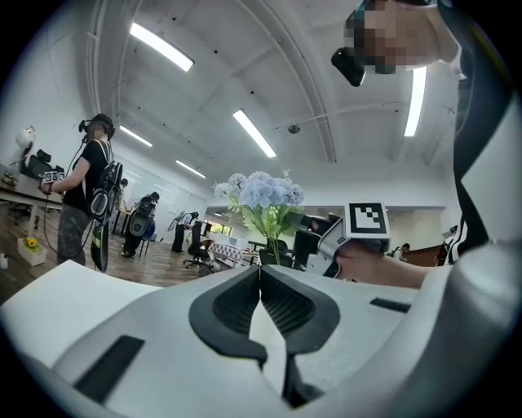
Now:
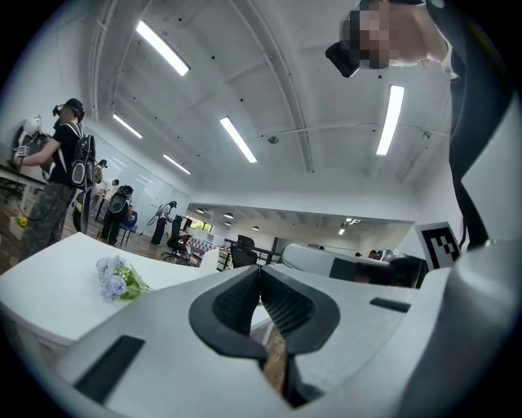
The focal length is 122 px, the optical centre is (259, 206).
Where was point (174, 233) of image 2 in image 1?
[194, 239]
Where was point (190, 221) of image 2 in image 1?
[209, 225]
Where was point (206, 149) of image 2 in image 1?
[219, 150]
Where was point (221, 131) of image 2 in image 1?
[235, 126]
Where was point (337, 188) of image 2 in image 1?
[364, 177]
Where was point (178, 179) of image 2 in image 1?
[193, 184]
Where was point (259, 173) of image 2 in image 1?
[279, 168]
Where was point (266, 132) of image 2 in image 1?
[282, 123]
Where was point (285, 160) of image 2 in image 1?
[305, 152]
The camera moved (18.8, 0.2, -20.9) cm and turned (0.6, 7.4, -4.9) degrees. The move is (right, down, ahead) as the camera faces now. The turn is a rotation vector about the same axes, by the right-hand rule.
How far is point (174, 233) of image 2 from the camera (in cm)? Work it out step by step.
In image 1: (194, 239)
Lens distortion: too large to triangulate
Depth by eye ~ 274.1 cm
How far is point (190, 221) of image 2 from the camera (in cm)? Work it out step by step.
In image 1: (209, 225)
Lens distortion: too large to triangulate
Depth by eye ~ 402.4 cm
